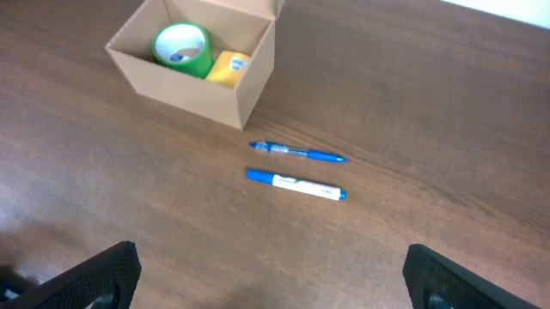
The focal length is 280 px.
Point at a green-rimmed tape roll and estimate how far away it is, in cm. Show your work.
Pixel: (182, 51)
Edge pixels: (155, 36), (211, 55)
Size in pixels = sqrt((211 - 155)**2 + (55 - 36)**2) = 59 px
Actual size ~ 9.4 cm
Depth = focal length * actual size / size in pixels = 280 * 9.4 / 59 = 44.6 cm
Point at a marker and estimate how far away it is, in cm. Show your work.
Pixel: (325, 191)
Edge pixels: (246, 174), (345, 196)
Size in pixels = sqrt((345 - 246)**2 + (196 - 174)**2) = 101 px
Actual size ~ 13.9 cm
Depth = focal length * actual size / size in pixels = 280 * 13.9 / 101 = 38.5 cm
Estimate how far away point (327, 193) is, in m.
0.378
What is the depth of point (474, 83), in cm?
47.5
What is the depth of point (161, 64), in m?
0.433
